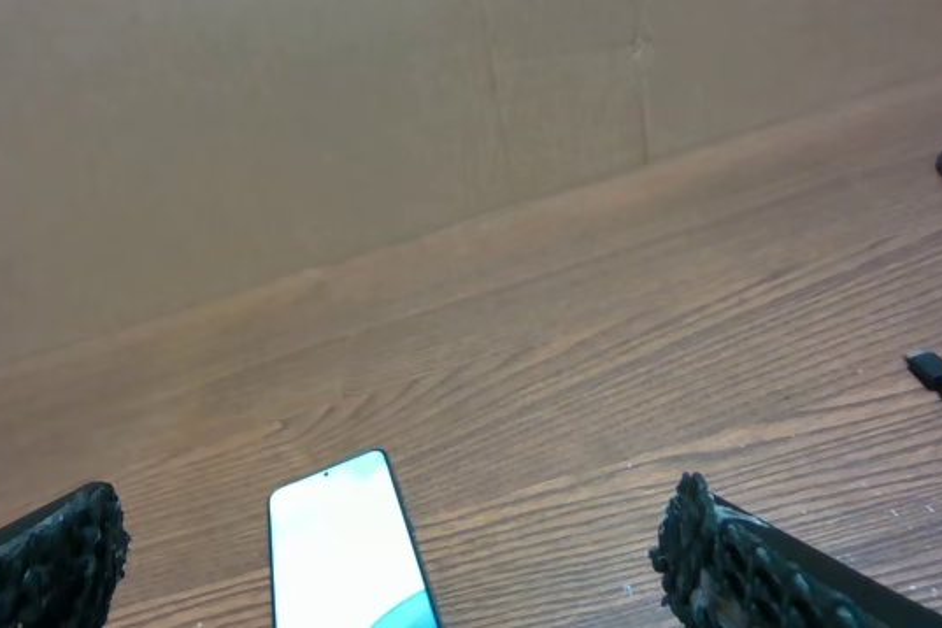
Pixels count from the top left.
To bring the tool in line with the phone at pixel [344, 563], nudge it left.
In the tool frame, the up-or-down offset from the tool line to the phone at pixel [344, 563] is 16.1 centimetres down.
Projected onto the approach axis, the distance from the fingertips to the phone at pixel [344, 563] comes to 12.6 centimetres.
